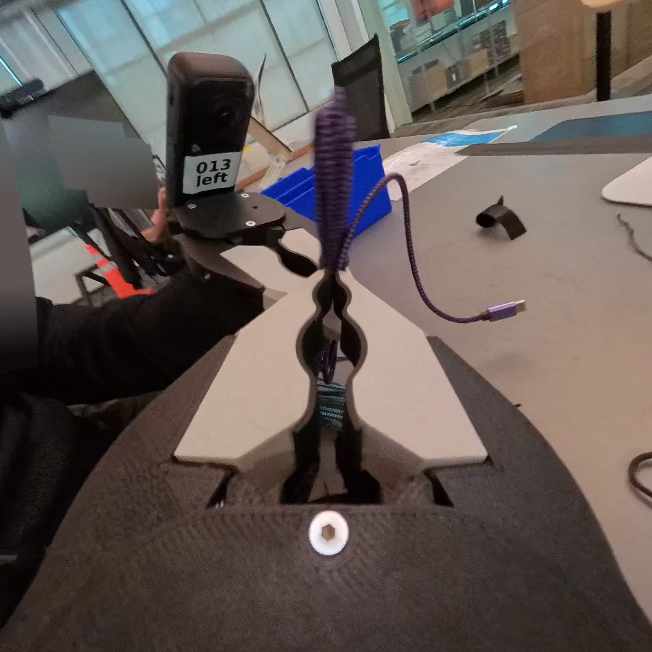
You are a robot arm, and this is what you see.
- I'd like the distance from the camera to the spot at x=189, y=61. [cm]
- Approximately 15.8 cm
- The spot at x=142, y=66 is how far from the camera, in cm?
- Approximately 391.8 cm
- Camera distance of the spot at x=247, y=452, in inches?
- Approximately 2.6 in
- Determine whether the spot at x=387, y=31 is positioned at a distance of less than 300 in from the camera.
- Yes
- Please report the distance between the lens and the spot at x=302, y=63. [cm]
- Approximately 442.3 cm
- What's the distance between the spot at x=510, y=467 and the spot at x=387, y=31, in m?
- Approximately 5.818 m
